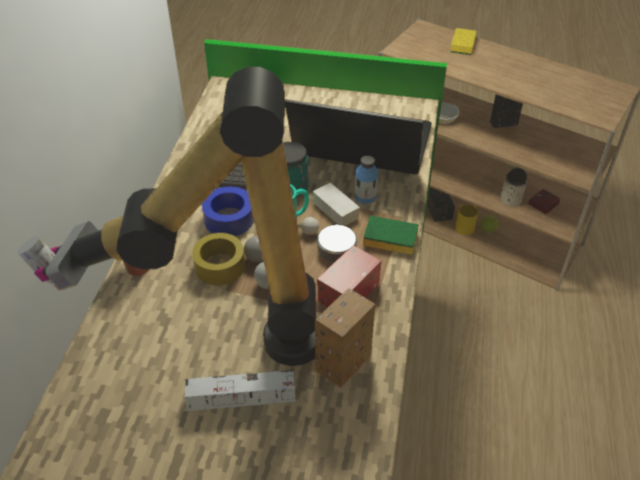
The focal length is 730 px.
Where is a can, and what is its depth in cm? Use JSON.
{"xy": [335, 242], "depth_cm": 155.0}
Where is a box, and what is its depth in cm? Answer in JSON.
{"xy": [239, 390], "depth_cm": 127.7}
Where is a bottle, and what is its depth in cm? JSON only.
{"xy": [366, 181], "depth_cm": 164.0}
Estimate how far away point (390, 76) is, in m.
1.96
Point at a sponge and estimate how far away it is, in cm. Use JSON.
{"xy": [390, 234], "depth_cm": 157.7}
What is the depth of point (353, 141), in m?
1.71
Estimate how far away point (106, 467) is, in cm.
122.3
